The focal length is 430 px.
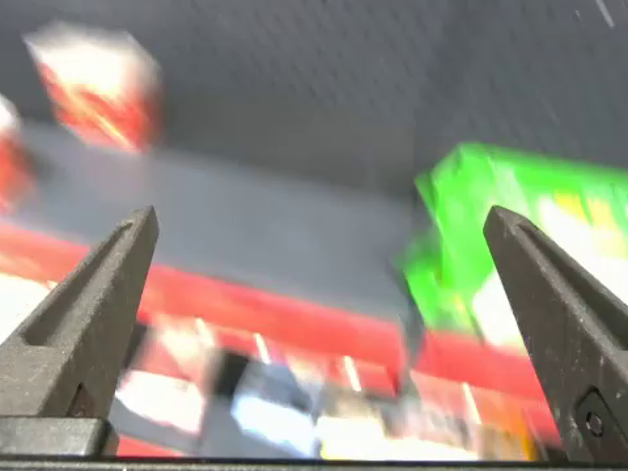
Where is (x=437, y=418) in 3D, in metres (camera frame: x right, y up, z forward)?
(0.163, -0.243, 0.581)

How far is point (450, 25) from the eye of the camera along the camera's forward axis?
1.388 ft

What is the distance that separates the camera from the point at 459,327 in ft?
0.869

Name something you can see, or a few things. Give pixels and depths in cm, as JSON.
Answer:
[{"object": "green pack", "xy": [607, 236], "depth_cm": 21.1}]

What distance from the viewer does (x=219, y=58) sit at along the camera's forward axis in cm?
46.5

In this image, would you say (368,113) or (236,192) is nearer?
(236,192)

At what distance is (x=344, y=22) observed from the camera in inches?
17.28

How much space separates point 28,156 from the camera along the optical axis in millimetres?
338

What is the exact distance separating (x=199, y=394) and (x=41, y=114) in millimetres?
421

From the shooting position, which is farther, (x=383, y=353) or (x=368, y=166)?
(x=368, y=166)

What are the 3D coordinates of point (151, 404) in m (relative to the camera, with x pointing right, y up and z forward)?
(-0.231, -0.240, 0.590)

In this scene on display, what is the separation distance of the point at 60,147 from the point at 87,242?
4.60 inches

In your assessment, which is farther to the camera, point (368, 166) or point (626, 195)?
point (368, 166)

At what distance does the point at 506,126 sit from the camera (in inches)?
18.53

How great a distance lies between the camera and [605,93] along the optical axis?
439mm

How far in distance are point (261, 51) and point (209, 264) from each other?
27.8cm

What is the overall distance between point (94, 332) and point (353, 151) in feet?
1.157

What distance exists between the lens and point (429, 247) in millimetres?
273
